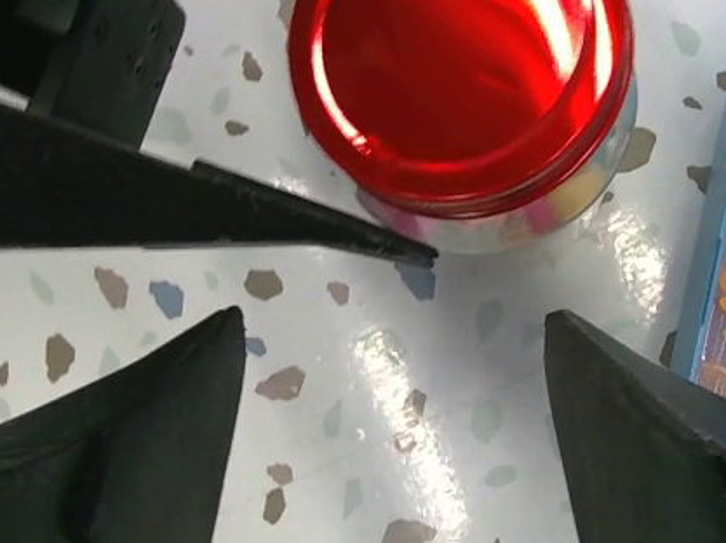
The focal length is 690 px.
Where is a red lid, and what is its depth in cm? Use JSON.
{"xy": [460, 40], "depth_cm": 12.1}
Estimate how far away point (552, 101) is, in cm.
11.6
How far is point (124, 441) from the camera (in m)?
0.086
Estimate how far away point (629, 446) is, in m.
0.095
